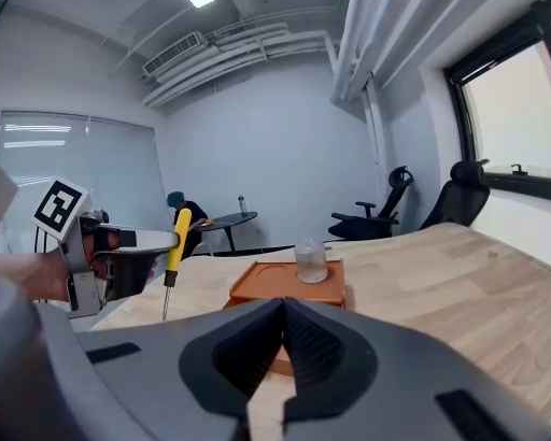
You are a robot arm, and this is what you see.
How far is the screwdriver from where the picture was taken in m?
0.20m
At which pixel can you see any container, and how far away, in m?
(291,282), 0.35m
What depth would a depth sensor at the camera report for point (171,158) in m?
2.33m
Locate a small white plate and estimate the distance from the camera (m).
There isn't a small white plate in this view.
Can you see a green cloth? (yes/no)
No
